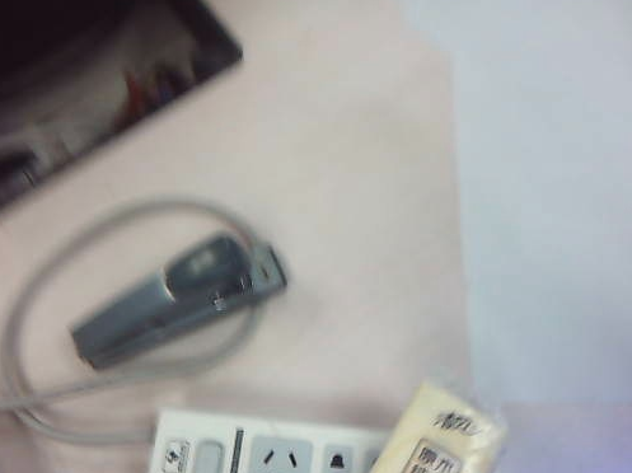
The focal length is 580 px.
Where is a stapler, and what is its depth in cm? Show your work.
Location: (218, 279)
Endpoints: (73, 338), (273, 254)
Apparent span = √((273 − 73)² + (338 − 254)²) = 217 px
Actual span ≈ 13.2 cm
Depth = focal length × actual span ÷ apparent span = 580 × 13.2 ÷ 217 = 35.3 cm
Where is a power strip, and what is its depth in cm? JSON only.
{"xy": [220, 466], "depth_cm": 32.3}
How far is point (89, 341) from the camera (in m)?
0.35
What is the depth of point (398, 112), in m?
0.42
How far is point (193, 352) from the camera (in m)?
0.37
